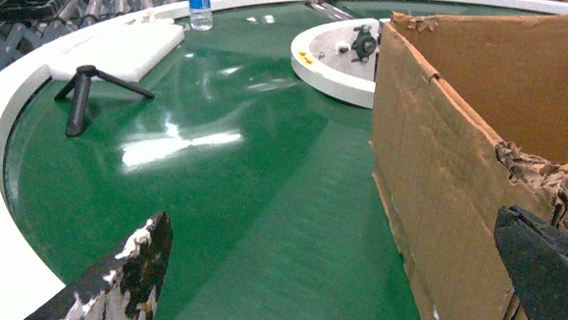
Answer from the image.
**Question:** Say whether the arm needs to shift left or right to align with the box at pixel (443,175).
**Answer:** With respect to the fingers, the box at pixel (443,175) is located on the right.

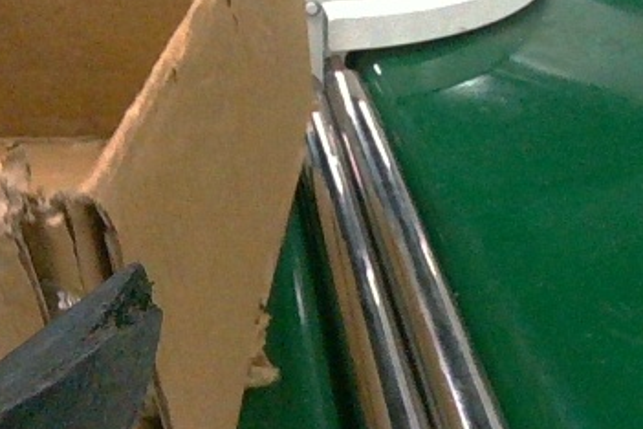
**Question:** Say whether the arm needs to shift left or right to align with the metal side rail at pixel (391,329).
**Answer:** With respect to the fingers, the metal side rail at pixel (391,329) is located on the left.

